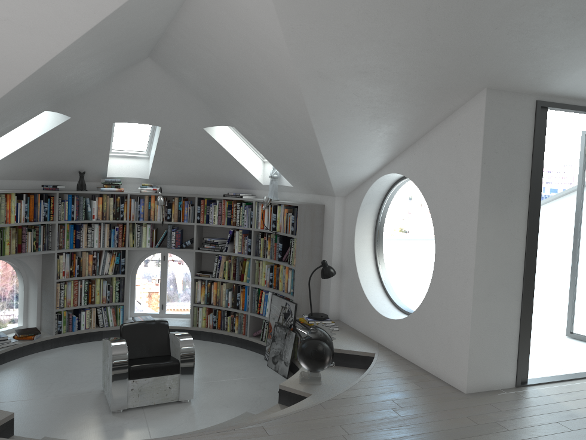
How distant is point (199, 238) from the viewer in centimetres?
761

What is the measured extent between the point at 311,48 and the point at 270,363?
4.36 meters

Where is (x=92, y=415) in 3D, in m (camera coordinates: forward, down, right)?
(5.12, 1.87, -1.93)

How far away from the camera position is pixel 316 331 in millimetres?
4798

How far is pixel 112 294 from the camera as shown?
737 cm

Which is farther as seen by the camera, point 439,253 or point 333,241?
point 333,241

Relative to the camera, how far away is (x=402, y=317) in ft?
17.9

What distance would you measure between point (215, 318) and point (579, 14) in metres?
5.77

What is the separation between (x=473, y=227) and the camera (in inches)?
168

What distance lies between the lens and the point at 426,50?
11.7ft

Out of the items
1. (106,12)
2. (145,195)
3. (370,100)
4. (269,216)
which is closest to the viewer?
(106,12)

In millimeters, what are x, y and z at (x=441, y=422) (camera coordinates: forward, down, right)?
(3789, 1430, 1050)

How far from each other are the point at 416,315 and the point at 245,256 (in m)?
2.90

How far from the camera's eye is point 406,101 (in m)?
4.23

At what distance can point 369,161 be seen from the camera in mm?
5314

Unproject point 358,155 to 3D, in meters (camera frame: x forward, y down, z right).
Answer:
(5.14, -0.63, 0.63)

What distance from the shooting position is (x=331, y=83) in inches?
151

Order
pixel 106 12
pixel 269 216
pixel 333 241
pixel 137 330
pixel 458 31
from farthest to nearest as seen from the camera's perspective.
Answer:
pixel 269 216, pixel 333 241, pixel 137 330, pixel 458 31, pixel 106 12

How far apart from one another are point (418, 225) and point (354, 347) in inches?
1088

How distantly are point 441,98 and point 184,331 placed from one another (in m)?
5.02

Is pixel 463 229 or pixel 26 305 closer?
pixel 463 229

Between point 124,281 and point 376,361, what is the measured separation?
400cm

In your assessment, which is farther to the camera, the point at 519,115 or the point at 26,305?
the point at 26,305
